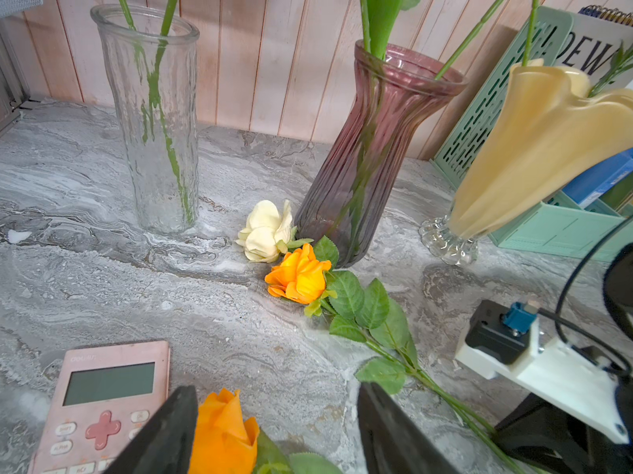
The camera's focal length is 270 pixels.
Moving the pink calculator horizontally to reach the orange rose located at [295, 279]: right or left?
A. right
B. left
A

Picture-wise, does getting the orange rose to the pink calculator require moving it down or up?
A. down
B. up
A

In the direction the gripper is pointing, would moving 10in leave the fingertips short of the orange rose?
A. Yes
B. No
B

